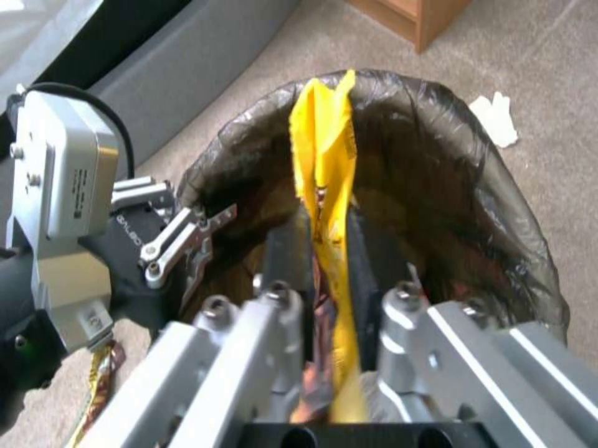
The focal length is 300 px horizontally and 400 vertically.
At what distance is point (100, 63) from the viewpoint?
711mm

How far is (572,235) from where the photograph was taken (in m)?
0.484

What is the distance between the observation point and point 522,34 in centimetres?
68.2

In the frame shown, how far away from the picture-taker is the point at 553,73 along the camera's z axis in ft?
2.014

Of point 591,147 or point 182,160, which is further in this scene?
point 182,160

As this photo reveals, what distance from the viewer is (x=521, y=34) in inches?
26.87

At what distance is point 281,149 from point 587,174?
1.919ft

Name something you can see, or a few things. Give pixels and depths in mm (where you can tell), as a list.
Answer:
- white tissue (495, 118): 602 mm
- bin (498, 205)
- yellow snack wrapper (324, 143)

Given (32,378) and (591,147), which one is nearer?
(32,378)

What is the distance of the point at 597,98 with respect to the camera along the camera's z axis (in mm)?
564

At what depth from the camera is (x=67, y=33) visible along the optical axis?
63.4cm

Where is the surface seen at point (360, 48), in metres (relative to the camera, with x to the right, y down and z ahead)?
(0.167, -0.360, 0.820)

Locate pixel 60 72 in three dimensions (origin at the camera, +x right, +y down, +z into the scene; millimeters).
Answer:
(-536, -257, 674)

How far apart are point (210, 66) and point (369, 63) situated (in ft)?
1.432

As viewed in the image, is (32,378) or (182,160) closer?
(32,378)

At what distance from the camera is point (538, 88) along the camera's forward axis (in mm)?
611

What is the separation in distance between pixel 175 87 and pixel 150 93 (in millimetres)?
66
